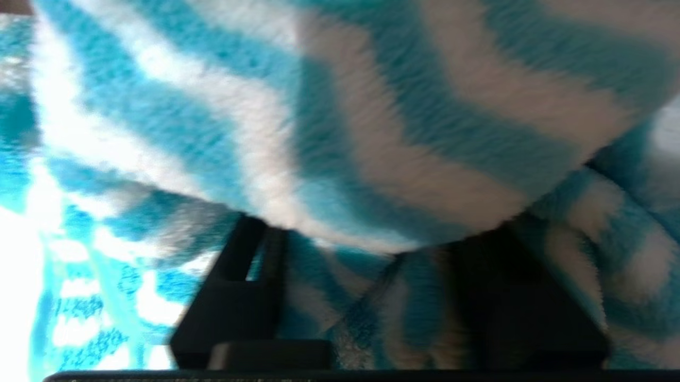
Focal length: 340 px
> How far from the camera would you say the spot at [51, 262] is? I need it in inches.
I'd estimate 5.4 inches.
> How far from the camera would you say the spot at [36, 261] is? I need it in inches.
I'd estimate 5.5 inches.
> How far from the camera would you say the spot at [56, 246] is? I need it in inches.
I'd estimate 5.3 inches.
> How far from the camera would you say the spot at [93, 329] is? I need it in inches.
I'd estimate 5.3 inches.
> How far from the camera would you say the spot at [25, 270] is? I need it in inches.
I'd estimate 5.5 inches.
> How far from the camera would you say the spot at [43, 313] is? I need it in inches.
I'd estimate 5.5 inches.
